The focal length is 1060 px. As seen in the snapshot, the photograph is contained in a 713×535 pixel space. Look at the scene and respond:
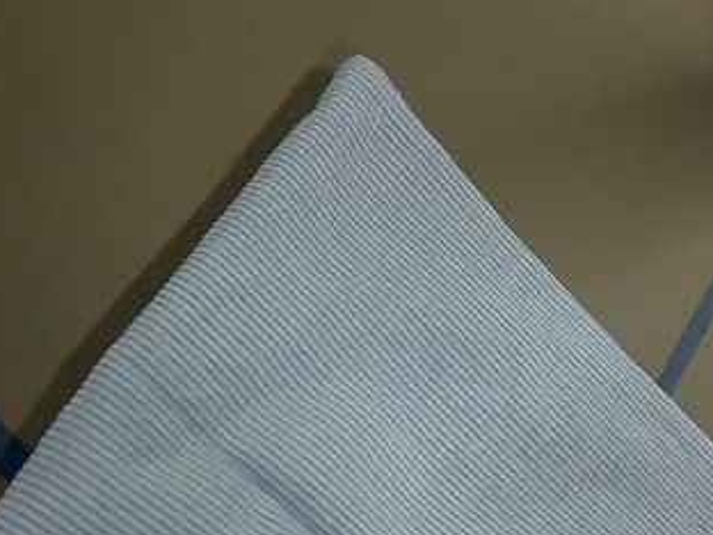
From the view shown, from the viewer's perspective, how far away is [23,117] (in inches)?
11.70

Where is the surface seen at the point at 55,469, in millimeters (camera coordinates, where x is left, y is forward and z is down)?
(79, 276, 53)

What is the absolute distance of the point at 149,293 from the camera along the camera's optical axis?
0.309 metres

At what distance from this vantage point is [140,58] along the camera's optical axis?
32.3 centimetres

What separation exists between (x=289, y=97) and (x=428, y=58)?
0.065 metres

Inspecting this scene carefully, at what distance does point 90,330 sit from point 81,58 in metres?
0.079

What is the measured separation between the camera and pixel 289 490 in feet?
1.045

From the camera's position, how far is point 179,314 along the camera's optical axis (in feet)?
1.016

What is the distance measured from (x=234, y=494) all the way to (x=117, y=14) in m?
0.146

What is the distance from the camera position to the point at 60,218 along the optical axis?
297 mm

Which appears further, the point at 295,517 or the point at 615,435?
the point at 615,435

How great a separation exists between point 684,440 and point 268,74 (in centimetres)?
21.9

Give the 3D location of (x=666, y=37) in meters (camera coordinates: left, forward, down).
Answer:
(-0.136, 0.476, -0.100)

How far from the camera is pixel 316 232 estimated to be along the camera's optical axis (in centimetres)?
34.6

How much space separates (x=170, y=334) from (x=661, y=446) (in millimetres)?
212

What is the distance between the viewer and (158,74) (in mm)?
325

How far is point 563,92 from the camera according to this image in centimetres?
43.1

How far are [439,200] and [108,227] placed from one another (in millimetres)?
125

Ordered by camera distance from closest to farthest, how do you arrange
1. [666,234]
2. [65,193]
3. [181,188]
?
1. [65,193]
2. [181,188]
3. [666,234]

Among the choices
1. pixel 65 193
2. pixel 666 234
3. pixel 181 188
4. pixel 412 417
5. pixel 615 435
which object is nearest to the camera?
pixel 65 193

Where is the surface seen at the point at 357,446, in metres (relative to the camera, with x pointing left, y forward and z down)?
(0.000, 0.337, 0.057)

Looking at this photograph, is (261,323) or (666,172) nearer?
(261,323)

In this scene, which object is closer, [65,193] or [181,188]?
[65,193]
